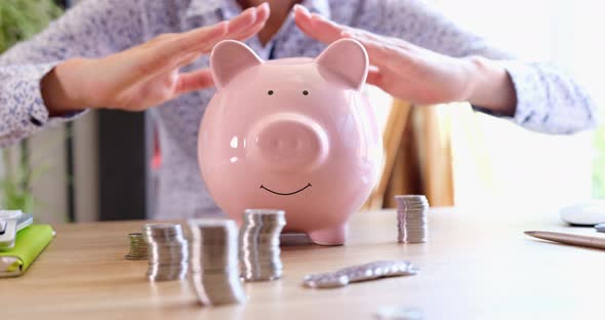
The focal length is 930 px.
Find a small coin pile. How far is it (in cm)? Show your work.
Pixel: (360, 274)
Edges: (303, 283), (415, 267)
Size in the image = √((415 − 303)² + (283 − 267)²) = 113 px
Physical size ≈ 7.0 cm
Depth = focal length × physical size / size in the image = 930 × 7.0 / 113 = 57.6 cm
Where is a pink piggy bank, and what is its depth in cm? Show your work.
Pixel: (290, 137)
Edges: (231, 41), (346, 236)
Size in the image = √((346 − 231)² + (236 − 41)²) = 226 px
Physical size ≈ 16.4 cm
Depth = focal length × physical size / size in the image = 930 × 16.4 / 226 = 67.5 cm
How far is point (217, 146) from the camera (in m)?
0.686
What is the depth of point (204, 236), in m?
0.522
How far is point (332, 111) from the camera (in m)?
0.671
